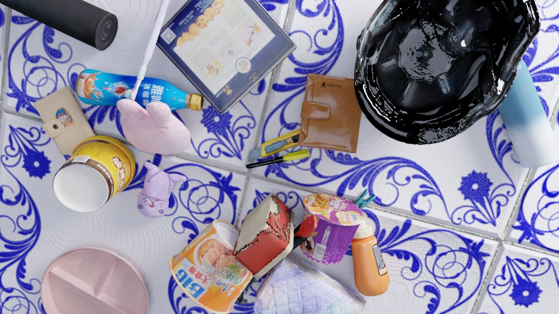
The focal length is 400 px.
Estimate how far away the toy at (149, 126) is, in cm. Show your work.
Endpoints: (122, 130), (188, 130)
True size ~ 11.6 cm
Apparent size = 188 - 122 = 66 px
Depth = focal length * true size / apparent size = 400 * 11.6 / 66 = 70.3 cm
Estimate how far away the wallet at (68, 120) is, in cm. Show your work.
Endpoints: (41, 98), (70, 154)
True size ~ 12.0 cm
Apparent size = sqrt((70 - 41)**2 + (154 - 98)**2) = 63 px
Depth = focal length * true size / apparent size = 400 * 12.0 / 63 = 76.2 cm
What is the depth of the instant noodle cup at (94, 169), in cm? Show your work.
Endpoints: (59, 200), (126, 147)
True size ~ 15.7 cm
Apparent size = sqrt((126 - 59)**2 + (200 - 147)**2) = 85 px
Depth = focal length * true size / apparent size = 400 * 15.7 / 85 = 73.9 cm
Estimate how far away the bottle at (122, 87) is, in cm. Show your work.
Endpoints: (76, 84), (203, 102)
True size ~ 23.1 cm
Apparent size = sqrt((203 - 76)**2 + (102 - 84)**2) = 128 px
Depth = focal length * true size / apparent size = 400 * 23.1 / 128 = 72.2 cm
